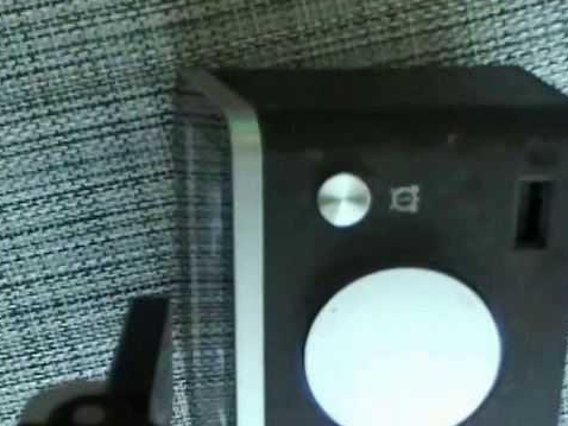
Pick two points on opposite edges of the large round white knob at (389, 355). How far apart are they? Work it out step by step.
Real size ≈ 4.0 cm
Endpoints: (303, 355), (500, 355)
Apparent size = 500 − 303 = 197 px
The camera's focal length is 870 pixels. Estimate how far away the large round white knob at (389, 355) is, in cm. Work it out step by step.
Depth = focal length × real size ÷ apparent size = 870 × 4.0 ÷ 197 = 17.7 cm
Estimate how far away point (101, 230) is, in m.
0.24
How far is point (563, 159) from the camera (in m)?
0.17
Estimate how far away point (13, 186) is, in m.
0.23
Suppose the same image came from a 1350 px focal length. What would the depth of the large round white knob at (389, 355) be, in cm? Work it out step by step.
Depth = focal length × real size ÷ apparent size = 1350 × 4.0 ÷ 197 = 27.4 cm
